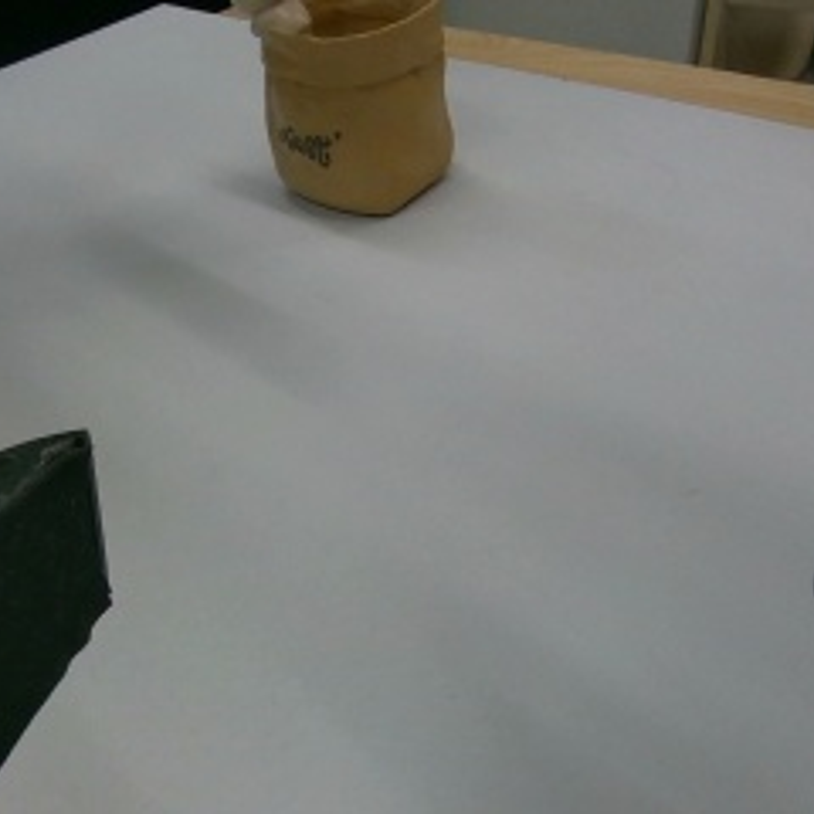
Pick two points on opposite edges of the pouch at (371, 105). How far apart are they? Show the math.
Real size ≈ 7.7 cm
Opposite edges: (266, 114), (445, 100)
Size in the image = √((445 − 266)² + (114 − 100)²) = 180 px
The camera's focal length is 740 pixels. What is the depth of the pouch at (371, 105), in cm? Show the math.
Distance = focal length × real size / size in the image = 740 × 7.7 / 180 = 31.7 cm
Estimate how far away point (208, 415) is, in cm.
24.6
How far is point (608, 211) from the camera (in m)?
0.304
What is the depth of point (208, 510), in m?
0.216
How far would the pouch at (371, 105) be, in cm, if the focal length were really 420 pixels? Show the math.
Distance = focal length × real size / size in the image = 420 × 7.7 / 180 = 18.0 cm
